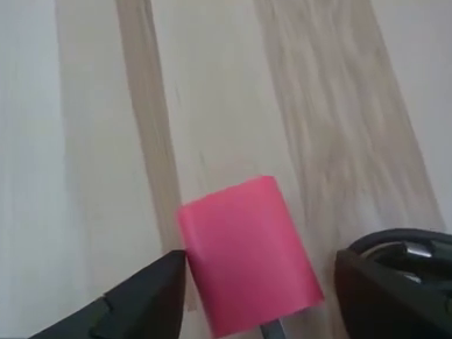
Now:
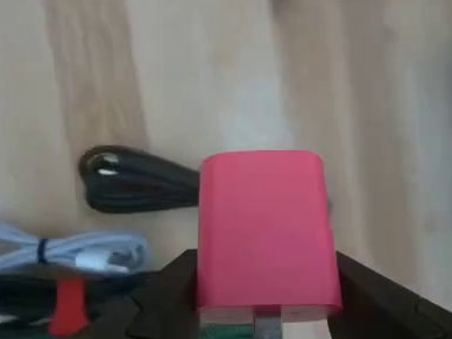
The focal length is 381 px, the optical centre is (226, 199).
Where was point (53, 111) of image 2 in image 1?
[281, 180]
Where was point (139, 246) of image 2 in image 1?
out of view
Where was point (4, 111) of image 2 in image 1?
[210, 186]
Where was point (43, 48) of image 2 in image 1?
[263, 94]
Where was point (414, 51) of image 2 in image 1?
out of view
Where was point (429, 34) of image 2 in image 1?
out of view
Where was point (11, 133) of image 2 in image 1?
hidden
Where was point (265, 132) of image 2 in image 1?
out of view
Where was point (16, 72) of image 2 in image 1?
[227, 130]
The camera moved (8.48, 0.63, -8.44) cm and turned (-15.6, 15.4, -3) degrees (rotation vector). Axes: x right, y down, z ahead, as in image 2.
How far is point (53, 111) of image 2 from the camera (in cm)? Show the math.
In image 1: (281, 180)
Lens distortion: small
Corrected for the turn = (281, 180) rotated by (15.6, -15.4, 3) degrees = (181, 72)
Disparity in x = 181 - 53 = 128 px
Pixels from centre = 181 - 226 = -45 px
Depth = (focal length * move right - pixels from centre * move ahead) / disparity = (381 * 8.48 - (-45) * (-8.44)) / 128 = (3230.88 - 379.8) / 128 = 2851.08 / 128 = 22.3 cm
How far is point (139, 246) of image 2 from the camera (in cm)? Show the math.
In image 1: out of view, so can't triangulate
Depth ≈ 21.3 cm
